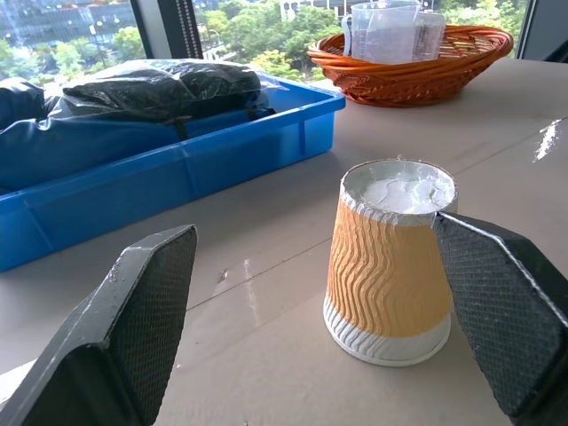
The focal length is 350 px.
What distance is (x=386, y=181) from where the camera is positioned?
0.173 meters

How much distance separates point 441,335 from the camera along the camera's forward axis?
0.592 ft

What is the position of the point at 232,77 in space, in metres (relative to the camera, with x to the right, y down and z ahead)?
(-0.058, -0.151, 0.383)

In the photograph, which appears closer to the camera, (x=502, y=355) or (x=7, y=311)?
(x=502, y=355)

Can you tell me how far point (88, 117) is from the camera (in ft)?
0.972

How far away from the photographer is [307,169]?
36.6 centimetres

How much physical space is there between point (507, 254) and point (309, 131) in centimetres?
30.7

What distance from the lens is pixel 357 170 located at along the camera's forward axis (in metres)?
0.178

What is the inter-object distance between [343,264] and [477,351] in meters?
0.096

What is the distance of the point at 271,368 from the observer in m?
0.185

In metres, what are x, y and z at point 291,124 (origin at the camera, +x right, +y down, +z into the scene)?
(0.006, -0.088, 0.344)

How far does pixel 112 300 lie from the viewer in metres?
0.063

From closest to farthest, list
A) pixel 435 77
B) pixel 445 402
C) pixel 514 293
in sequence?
pixel 514 293 < pixel 445 402 < pixel 435 77

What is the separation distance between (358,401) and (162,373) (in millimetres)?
123

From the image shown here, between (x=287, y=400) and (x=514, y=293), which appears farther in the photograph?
(x=287, y=400)

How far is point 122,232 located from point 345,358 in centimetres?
21.4

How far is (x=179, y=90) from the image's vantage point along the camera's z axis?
0.348m

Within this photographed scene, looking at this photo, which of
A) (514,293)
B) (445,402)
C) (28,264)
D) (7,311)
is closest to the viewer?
(514,293)

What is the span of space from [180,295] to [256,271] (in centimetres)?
16.5

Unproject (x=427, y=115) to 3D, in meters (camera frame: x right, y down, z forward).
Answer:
(0.185, -0.130, 0.455)

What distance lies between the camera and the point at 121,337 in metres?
0.060

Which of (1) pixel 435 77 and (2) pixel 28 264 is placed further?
(1) pixel 435 77

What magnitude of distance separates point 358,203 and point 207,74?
28.5 centimetres
